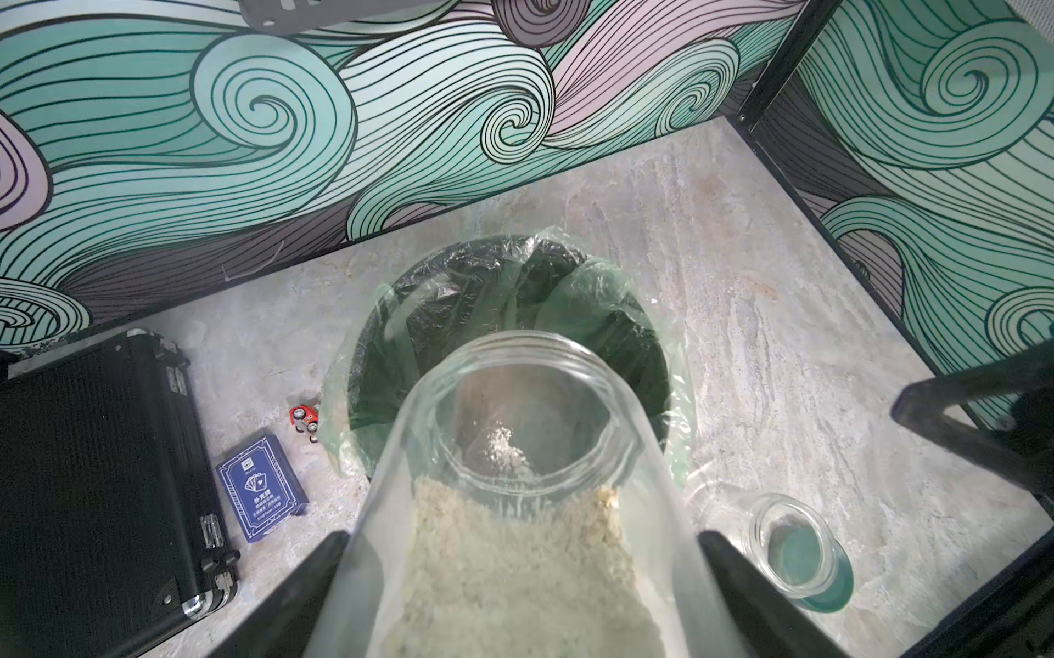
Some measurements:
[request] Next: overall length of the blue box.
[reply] 9.1 cm.
